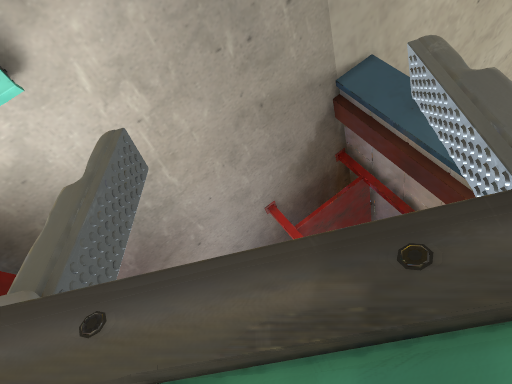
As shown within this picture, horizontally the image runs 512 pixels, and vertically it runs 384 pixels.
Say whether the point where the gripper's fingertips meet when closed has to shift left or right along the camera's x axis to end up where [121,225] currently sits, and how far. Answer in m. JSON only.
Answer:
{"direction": "left", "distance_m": 0.046}

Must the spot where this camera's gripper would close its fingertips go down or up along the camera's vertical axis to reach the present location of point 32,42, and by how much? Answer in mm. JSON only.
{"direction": "up", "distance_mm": 379}

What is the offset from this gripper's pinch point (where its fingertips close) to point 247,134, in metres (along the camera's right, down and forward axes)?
(-0.041, -0.227, 1.735)

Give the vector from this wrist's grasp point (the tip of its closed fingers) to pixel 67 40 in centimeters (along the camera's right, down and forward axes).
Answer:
(-53.9, -40.2, 105.4)

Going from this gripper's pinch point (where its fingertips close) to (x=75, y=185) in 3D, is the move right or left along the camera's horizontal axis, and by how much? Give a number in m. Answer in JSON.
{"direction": "left", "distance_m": 0.058}

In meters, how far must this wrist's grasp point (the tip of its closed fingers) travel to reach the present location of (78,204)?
0.069

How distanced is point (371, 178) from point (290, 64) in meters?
0.844

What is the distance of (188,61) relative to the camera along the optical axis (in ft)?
4.837

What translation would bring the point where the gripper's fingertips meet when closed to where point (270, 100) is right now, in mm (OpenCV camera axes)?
(59, -367, 1681)

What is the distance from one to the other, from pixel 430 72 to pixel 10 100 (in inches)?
53.33

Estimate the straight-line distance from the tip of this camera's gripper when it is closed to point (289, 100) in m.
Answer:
1.798

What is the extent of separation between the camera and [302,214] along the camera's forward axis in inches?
103.99

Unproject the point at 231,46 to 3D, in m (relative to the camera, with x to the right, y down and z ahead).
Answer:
(-0.089, -0.528, 1.537)

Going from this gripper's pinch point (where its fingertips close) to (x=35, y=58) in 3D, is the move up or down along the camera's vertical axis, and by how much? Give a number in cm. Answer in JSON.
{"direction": "up", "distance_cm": 34.5}

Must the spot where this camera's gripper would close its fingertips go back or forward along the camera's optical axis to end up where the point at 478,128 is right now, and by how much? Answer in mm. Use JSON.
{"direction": "back", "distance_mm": 56}

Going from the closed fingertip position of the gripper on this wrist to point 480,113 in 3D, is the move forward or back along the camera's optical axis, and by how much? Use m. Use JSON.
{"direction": "back", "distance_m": 0.052}

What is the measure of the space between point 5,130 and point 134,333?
1.420 m

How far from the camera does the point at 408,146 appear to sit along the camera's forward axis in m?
1.818

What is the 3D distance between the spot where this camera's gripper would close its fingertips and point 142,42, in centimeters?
131.5

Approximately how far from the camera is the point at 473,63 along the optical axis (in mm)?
2666
